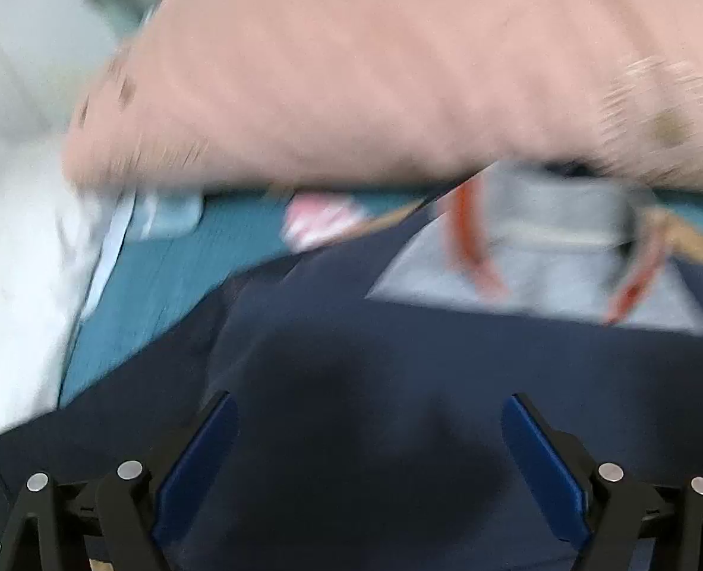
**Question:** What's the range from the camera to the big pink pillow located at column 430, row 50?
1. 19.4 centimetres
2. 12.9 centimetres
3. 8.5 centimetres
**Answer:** 1

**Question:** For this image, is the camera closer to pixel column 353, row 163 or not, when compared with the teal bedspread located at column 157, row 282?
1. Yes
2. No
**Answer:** 1

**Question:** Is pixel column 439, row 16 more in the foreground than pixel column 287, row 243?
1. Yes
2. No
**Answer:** 1

